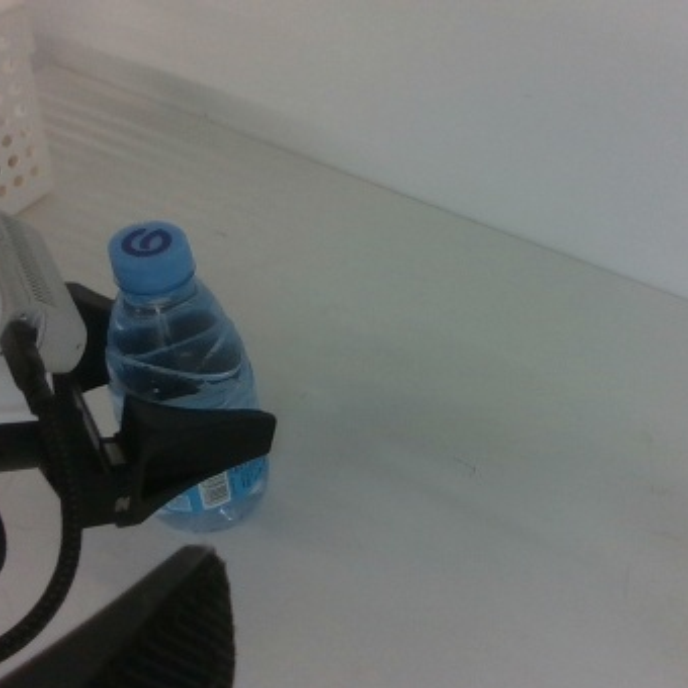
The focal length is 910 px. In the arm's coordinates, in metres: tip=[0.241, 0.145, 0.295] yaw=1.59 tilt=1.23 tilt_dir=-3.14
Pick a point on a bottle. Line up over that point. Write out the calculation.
Bottle: pixel (175, 345)
Going straight down, the gripper lands: below the image
Gap right in the image ~ -0.118 m
Gap up in the image ~ 0.223 m
Image right, in the arm's axes = (cos(yaw), sin(yaw)) = (cos(1.59), sin(1.59)) = (-0.019, 1.000)
Image up, in the arm's axes = (-sin(yaw), cos(yaw)) = (-1.000, -0.019)
Move = gap right * image right + gap up * image up = -0.118 * (-0.019, 1.000) + 0.223 * (-1.000, -0.019) = (-0.221, -0.122) m
Target = tip + move = (0.241, 0.145) + (-0.221, -0.122) = (0.020, 0.023) m
Distance to move = sqrt((-0.221)**2 + (-0.122)**2) = 0.252 m
Lined up to begin with (within 0.02 m)? 0.252 >= 0.02, so no
